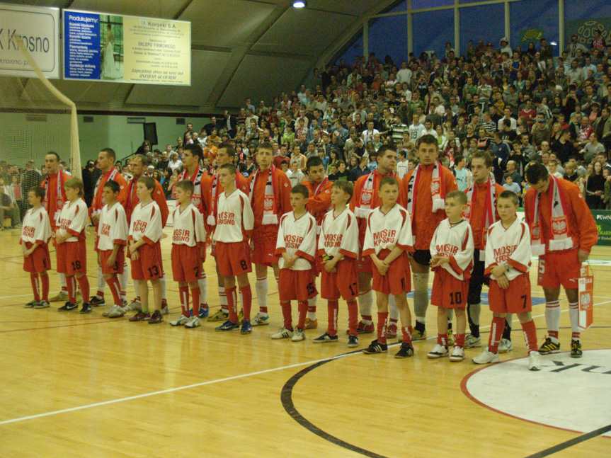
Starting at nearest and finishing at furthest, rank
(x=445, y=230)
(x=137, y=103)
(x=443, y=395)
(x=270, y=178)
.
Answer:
(x=443, y=395) → (x=445, y=230) → (x=270, y=178) → (x=137, y=103)

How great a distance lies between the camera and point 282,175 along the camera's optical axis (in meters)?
8.05

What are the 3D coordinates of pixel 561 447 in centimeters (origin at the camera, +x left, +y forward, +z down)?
(-151, 405, 128)

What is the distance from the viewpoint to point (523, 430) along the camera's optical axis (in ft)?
14.3

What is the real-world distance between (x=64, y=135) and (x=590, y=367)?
60.8 feet

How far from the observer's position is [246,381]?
18.6 ft

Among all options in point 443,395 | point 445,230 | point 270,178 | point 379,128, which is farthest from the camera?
point 379,128

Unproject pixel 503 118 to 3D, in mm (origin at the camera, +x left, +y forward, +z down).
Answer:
(-4914, 17047, -2738)

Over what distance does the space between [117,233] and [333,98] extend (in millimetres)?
16191

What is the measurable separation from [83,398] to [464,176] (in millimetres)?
11871

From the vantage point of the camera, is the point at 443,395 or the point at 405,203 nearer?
the point at 443,395

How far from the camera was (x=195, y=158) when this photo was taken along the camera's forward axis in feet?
28.0

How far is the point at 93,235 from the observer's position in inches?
757

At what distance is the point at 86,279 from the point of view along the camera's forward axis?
29.6 ft

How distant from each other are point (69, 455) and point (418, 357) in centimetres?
344

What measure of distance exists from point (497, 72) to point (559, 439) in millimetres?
17461

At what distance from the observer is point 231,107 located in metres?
28.9

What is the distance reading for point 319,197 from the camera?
25.6ft

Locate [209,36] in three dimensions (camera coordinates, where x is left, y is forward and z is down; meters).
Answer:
(3.46, 24.72, -6.92)

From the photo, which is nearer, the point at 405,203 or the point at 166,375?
the point at 166,375

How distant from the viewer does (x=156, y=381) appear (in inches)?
224

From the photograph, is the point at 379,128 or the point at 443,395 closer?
the point at 443,395

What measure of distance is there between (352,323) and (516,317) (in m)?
2.39
